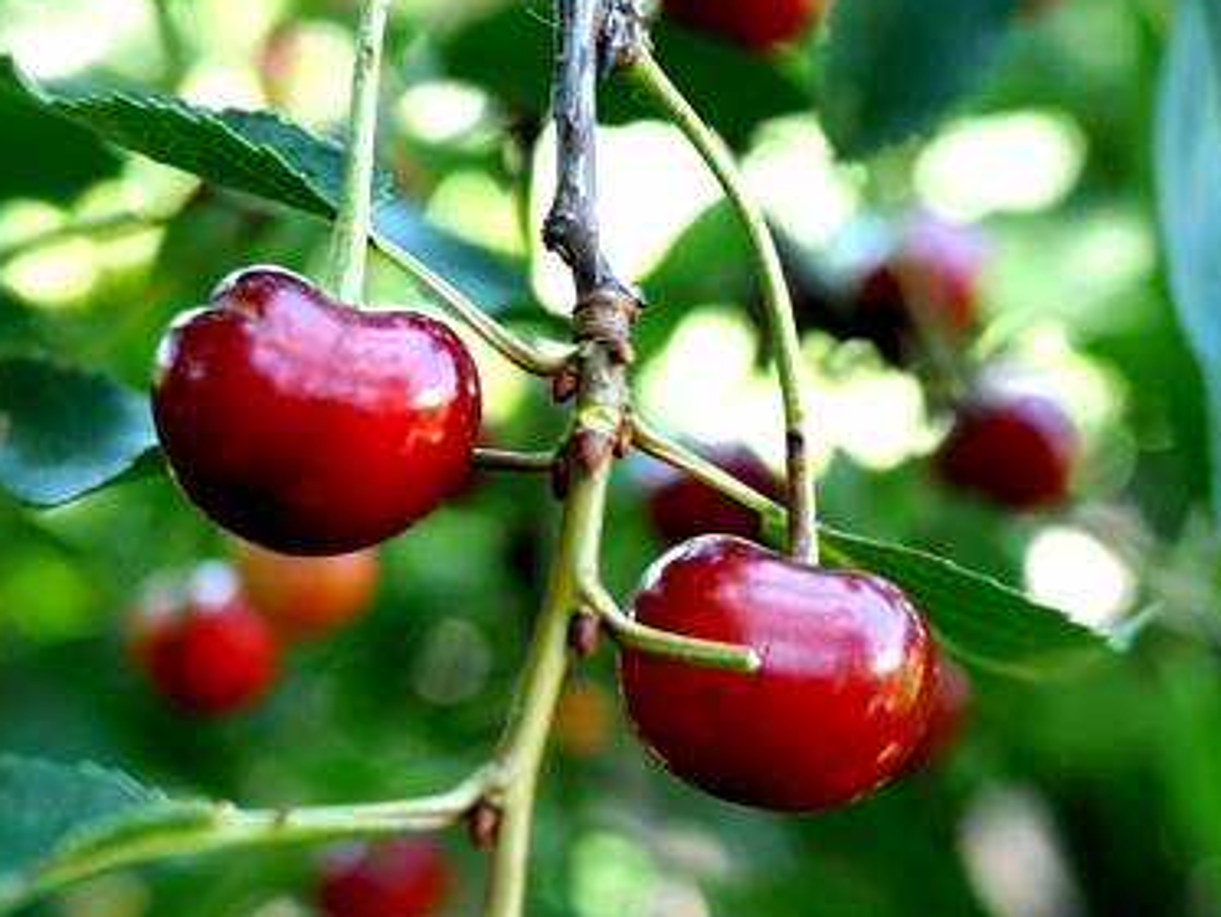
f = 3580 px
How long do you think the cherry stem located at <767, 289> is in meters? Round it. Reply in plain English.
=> The longest side of the cherry stem located at <767, 289> is approximately 0.03 meters.
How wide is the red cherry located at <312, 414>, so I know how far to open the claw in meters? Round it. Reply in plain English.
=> The estimated width of the red cherry located at <312, 414> is 0.02 meters.
